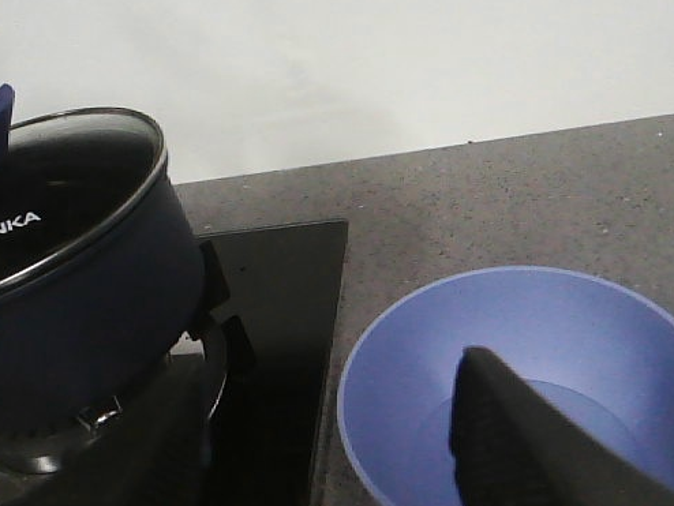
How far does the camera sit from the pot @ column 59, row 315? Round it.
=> ~29 centimeters
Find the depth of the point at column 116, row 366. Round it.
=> ~32 centimeters
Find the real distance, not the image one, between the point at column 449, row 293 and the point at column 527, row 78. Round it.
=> ~28 centimeters
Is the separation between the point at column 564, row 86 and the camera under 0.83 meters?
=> Yes
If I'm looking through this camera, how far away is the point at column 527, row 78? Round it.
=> ~56 centimeters
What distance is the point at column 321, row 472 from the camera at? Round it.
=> ~36 centimeters
